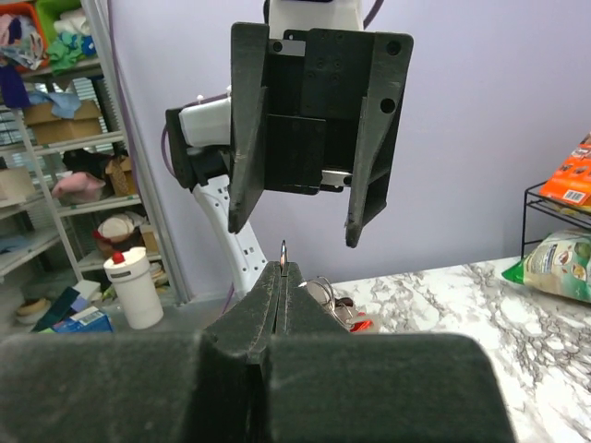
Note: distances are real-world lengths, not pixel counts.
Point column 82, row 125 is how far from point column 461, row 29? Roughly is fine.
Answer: A straight line from point column 461, row 29 to point column 82, row 125 would be 223 centimetres long.
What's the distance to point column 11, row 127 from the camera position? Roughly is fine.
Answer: Point column 11, row 127 appears at a camera distance of 221 centimetres.
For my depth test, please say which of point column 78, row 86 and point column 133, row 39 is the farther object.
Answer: Of point column 78, row 86 and point column 133, row 39, the more remote from the camera is point column 78, row 86.
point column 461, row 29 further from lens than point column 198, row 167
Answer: yep
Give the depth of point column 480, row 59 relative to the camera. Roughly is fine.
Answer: In this image, the depth of point column 480, row 59 is roughly 72 centimetres.
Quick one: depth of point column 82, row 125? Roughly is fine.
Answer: Seen from the camera, point column 82, row 125 lies at a depth of 220 centimetres.
